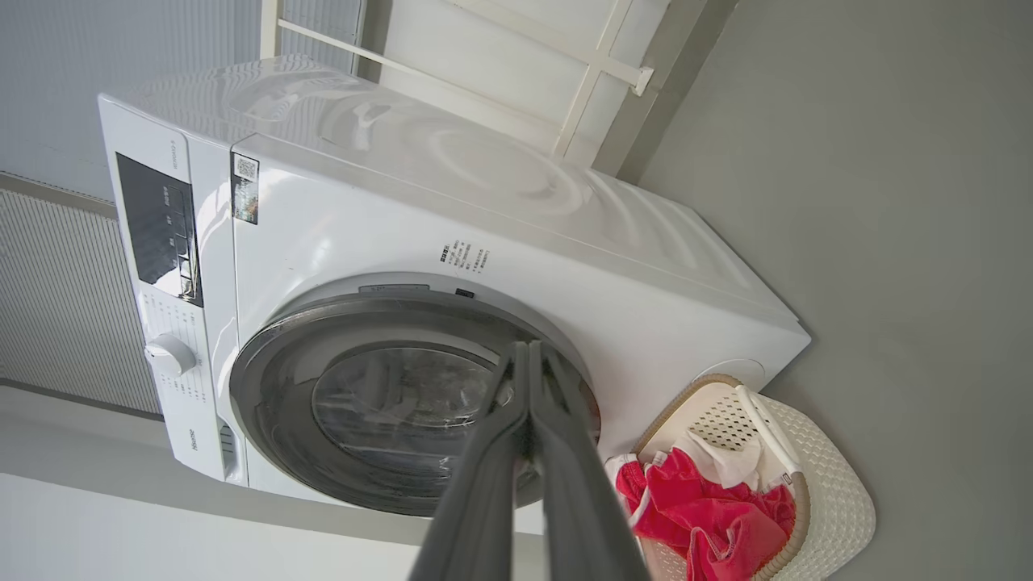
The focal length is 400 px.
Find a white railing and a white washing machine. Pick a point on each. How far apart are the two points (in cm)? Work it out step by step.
White railing: at (593, 55), depth ~ 101.4 cm
White washing machine: at (364, 240), depth ~ 39.5 cm
Gap in the image plane ~ 65.9 cm
Depth gap = 101.4 - 39.5 = 61.9 cm
Distance = sqrt(gap in the image plane**2 + depth gap**2) = sqrt(65.9**2 + 61.9**2) = 90.4 cm
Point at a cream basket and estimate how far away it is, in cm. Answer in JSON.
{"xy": [729, 414], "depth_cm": 50.3}
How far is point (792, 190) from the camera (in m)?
0.586
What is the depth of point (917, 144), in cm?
42.2
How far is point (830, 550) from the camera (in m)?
0.325
